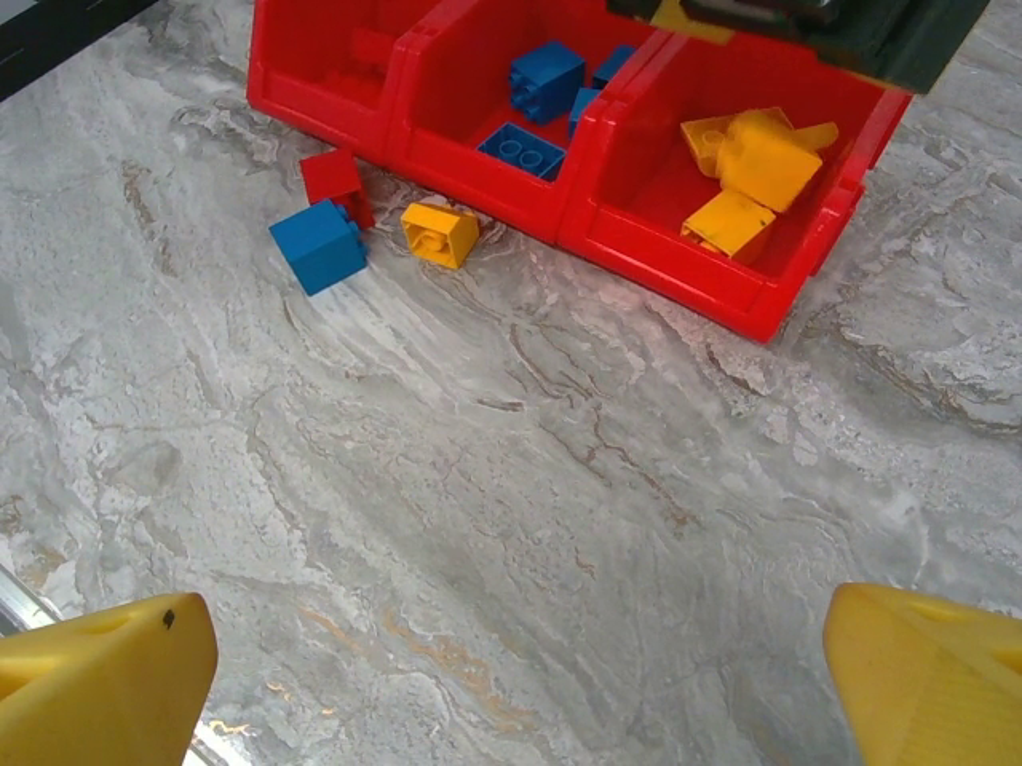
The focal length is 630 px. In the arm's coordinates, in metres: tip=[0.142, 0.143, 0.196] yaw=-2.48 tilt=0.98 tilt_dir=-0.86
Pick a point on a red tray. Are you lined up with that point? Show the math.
Red tray: at (400, 80)
Where the gripper would land if lowered straight down: (553, 702)
Offset right in the picture ≈ -0.071 m
Offset up in the picture ≈ 0.306 m
Picture right, in the arm's axes = (cos(yaw), sin(yaw)) = (cos(-2.48), sin(-2.48)) = (-0.789, -0.614)
Picture up, in the arm's axes = (-sin(yaw), cos(yaw)) = (0.614, -0.789)
Move = offset right * picture right + offset up * picture up = -0.071 * (-0.789, -0.614) + 0.306 * (0.614, -0.789) = (0.244, -0.198) m
Goal = tip + move = (0.142, 0.143) + (0.244, -0.198) = (0.386, -0.055) m
Length of the move = sqrt(0.244^2 + (-0.198)^2) = 0.314 m
Lined up (within 0.02 m)? 0.314 >= 0.02, so no
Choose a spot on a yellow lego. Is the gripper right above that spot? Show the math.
Yellow lego: at (441, 235)
Where the gripper would land if lowered straight down: (553, 702)
Offset right in the picture ≈ -0.053 m
Offset up in the picture ≈ 0.235 m
Picture right, in the arm's axes = (cos(yaw), sin(yaw)) = (cos(-2.48), sin(-2.48)) = (-0.789, -0.614)
Picture up, in the arm's axes = (-sin(yaw), cos(yaw)) = (0.614, -0.789)
Move = offset right * picture right + offset up * picture up = -0.053 * (-0.789, -0.614) + 0.235 * (0.614, -0.789) = (0.186, -0.153) m
Goal = tip + move = (0.142, 0.143) + (0.186, -0.153) = (0.328, -0.010) m
Length of the move = sqrt(0.186^2 + (-0.153)^2) = 0.241 m
Lined up (within 0.02 m)? 0.241 >= 0.02, so no
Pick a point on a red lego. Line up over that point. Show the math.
Red lego: at (331, 176)
Where the gripper would land if lowered straight down: (553, 702)
Offset right in the picture ≈ -0.117 m
Offset up in the picture ≈ 0.275 m
Picture right, in the arm's axes = (cos(yaw), sin(yaw)) = (cos(-2.48), sin(-2.48)) = (-0.789, -0.614)
Picture up, in the arm's axes = (-sin(yaw), cos(yaw)) = (0.614, -0.789)
Move = offset right * picture right + offset up * picture up = -0.117 * (-0.789, -0.614) + 0.275 * (0.614, -0.789) = (0.261, -0.145) m
Goal = tip + move = (0.142, 0.143) + (0.261, -0.145) = (0.403, -0.002) m
Length of the move = sqrt(0.261^2 + (-0.145)^2) = 0.299 m
Lined up to begin with (within 0.02 m)? 0.299 >= 0.02, so no
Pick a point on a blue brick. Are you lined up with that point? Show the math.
Blue brick: at (321, 246)
Where the gripper would land if lowered straight down: (553, 702)
Offset right in the picture ≈ -0.116 m
Offset up in the picture ≈ 0.222 m
Picture right, in the arm's axes = (cos(yaw), sin(yaw)) = (cos(-2.48), sin(-2.48)) = (-0.789, -0.614)
Picture up, in the arm's axes = (-sin(yaw), cos(yaw)) = (0.614, -0.789)
Move = offset right * picture right + offset up * picture up = -0.116 * (-0.789, -0.614) + 0.222 * (0.614, -0.789) = (0.228, -0.104) m
Goal = tip + move = (0.142, 0.143) + (0.228, -0.104) = (0.370, 0.039) m
Length of the move = sqrt(0.228^2 + (-0.104)^2) = 0.251 m
Lined up (within 0.02 m)? 0.251 >= 0.02, so no
